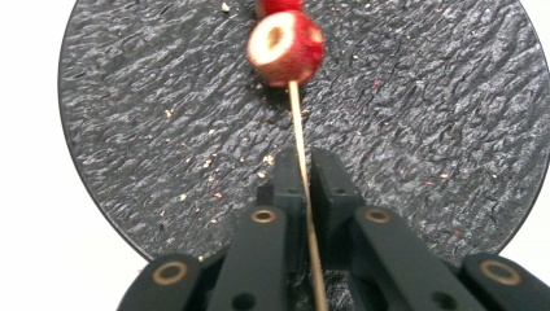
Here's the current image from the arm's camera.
<question>Judging from the image, how far is the plate @ [161, 97] from the bare stick @ [295, 117]? [centimetres] Round it. Tell me briefly.</question>
<answer>Close to 6 centimeters.</answer>
<question>Distance of the plate @ [161, 97] from the lens? [centimetres] Round it. Tell me briefly.</question>
<answer>Roughly 12 centimeters.</answer>
<question>What's the camera depth reading for the point at [354, 14]? [centimetres] Round it. Tell me briefly.</question>
<answer>14 centimeters from the camera.</answer>
